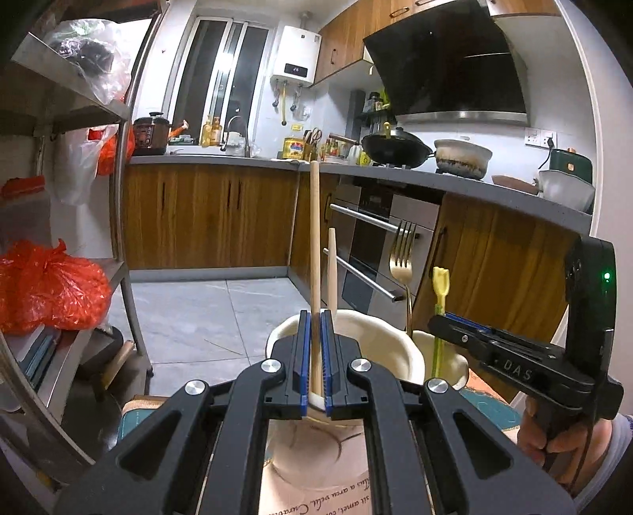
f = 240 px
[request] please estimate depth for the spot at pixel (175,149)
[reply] 152 centimetres.
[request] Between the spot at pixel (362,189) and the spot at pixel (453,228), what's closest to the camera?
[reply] The spot at pixel (453,228).
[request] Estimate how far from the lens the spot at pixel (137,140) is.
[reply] 104 centimetres.
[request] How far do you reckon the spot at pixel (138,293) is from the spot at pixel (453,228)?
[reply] 157 centimetres.
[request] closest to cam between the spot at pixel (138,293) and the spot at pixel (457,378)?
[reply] The spot at pixel (457,378).
